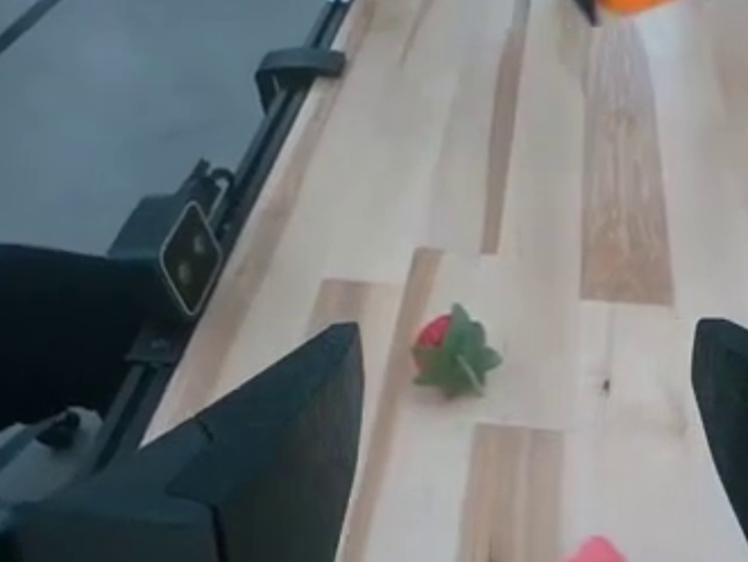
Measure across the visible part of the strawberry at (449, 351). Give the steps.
Physical span ≈ 3.4 cm
Edges: (419, 333), (487, 374)
Apparent span = √((487 − 419)² + (374 − 333)²) = 79 px
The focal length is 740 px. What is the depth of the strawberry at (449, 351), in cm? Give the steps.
Depth = focal length × physical span ÷ apparent span = 740 × 3.4 ÷ 79 = 31.8 cm
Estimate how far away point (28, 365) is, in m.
0.689
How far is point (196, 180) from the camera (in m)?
0.381
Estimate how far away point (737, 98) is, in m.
0.488
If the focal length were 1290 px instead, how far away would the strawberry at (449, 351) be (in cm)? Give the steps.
Depth = focal length × physical span ÷ apparent span = 1290 × 3.4 ÷ 79 = 55.5 cm
